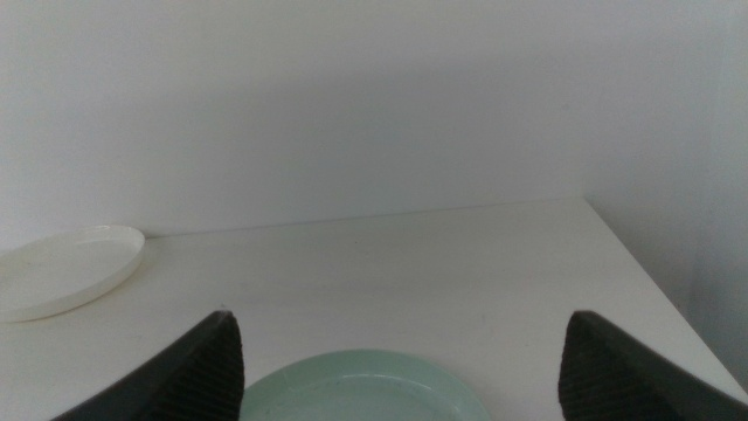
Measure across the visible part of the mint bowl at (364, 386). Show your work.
True size ~ 15.0 cm
Edges: (253, 385), (466, 385)
Apparent size = 466 - 253 = 213 px
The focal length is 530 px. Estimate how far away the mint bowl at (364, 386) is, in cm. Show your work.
Distance = focal length * true size / apparent size = 530 * 15.0 / 213 = 37.3 cm
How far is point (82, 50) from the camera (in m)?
0.591
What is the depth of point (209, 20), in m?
0.574
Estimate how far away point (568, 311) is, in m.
0.441
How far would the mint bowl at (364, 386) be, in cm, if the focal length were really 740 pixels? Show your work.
Distance = focal length * true size / apparent size = 740 * 15.0 / 213 = 52.1 cm
